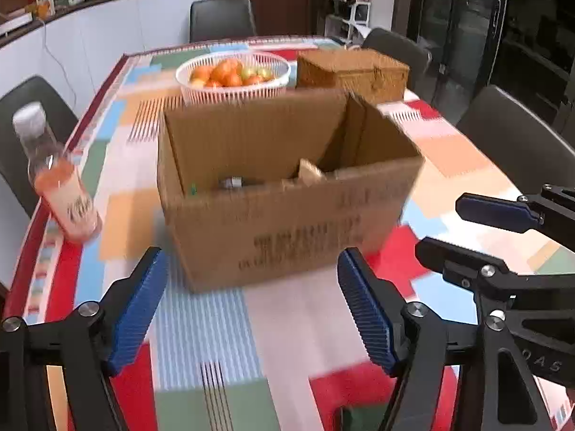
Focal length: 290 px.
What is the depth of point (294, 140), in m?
0.37
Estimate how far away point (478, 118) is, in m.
0.58
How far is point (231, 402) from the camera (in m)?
0.21
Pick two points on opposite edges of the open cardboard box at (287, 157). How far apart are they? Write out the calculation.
Physical size ≈ 20.5 cm
Edge pixels: (277, 92), (307, 271)
Size in pixels = √((307 − 277)² + (271 − 92)²) = 181 px
